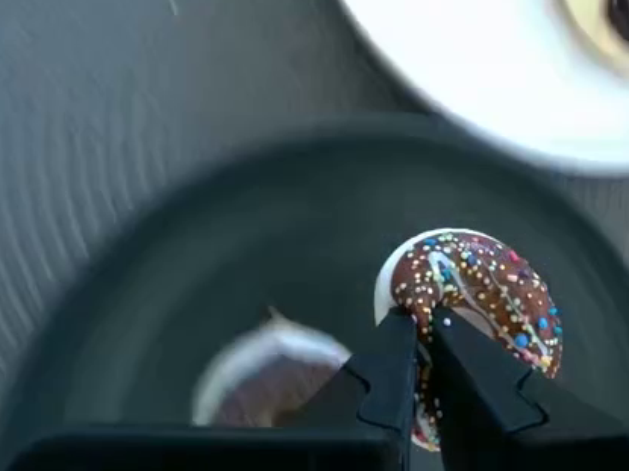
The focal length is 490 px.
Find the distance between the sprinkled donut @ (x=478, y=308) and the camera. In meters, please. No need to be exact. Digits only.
0.10

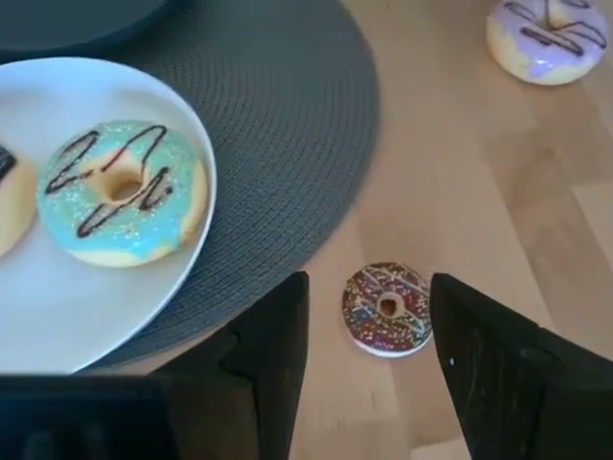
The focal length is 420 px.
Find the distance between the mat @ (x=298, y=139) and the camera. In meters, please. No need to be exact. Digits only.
0.27

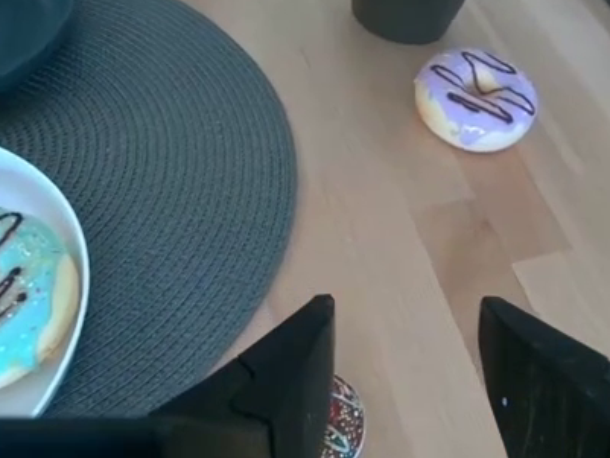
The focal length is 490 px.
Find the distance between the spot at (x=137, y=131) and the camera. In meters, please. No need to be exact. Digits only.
0.31

